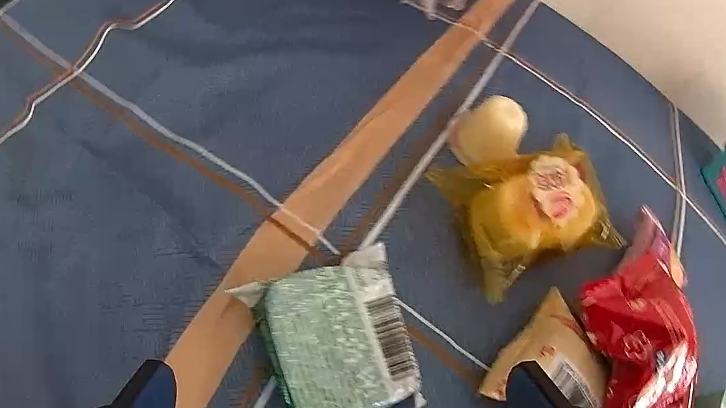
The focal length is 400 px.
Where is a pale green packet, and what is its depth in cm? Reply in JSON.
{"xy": [334, 333], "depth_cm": 14.8}
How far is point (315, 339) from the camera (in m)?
0.146
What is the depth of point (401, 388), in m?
0.144
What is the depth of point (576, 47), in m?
0.304
